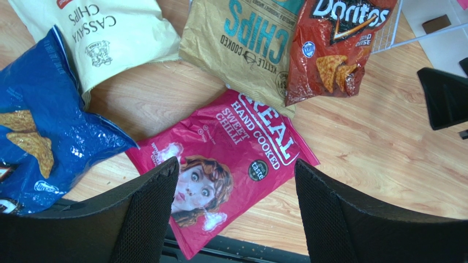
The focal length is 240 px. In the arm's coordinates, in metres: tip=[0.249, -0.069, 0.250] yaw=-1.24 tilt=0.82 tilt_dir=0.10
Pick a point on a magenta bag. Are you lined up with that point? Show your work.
Magenta bag: pixel (238, 145)
Going straight down, the gripper lands at: (204, 135)
Gap right in the image ~ 0.048 m
Gap up in the image ~ -0.014 m
Image right, in the arm's axes = (cos(yaw), sin(yaw)) = (cos(-1.24), sin(-1.24)) = (0.325, -0.946)
Image up, in the arm's axes = (-sin(yaw), cos(yaw)) = (0.946, 0.325)
Move = gap right * image right + gap up * image up = 0.048 * (0.325, -0.946) + (-0.014) * (0.946, 0.325) = (0.002, -0.050) m
Goal = tip + move = (0.249, -0.069) + (0.002, -0.050) = (0.251, -0.119) m
Distance to move = sqrt(0.002**2 + (-0.050)**2) = 0.050 m
Lined up (within 0.02 m)? 0.050 >= 0.02, so no
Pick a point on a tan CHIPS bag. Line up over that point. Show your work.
Tan CHIPS bag: pixel (238, 30)
Going straight down, the gripper lands at: (204, 135)
Gap right in the image ~ 0.044 m
Gap up in the image ~ 0.148 m
Image right, in the arm's axes = (cos(yaw), sin(yaw)) = (cos(-1.24), sin(-1.24)) = (0.325, -0.946)
Image up, in the arm's axes = (-sin(yaw), cos(yaw)) = (0.946, 0.325)
Move = gap right * image right + gap up * image up = 0.044 * (0.325, -0.946) + 0.148 * (0.946, 0.325) = (0.154, 0.006) m
Goal = tip + move = (0.249, -0.069) + (0.154, 0.006) = (0.403, -0.063) m
Distance to move = sqrt(0.154**2 + 0.006**2) = 0.154 m
Lined up before moving (within 0.02 m)? 0.154 >= 0.02, so no
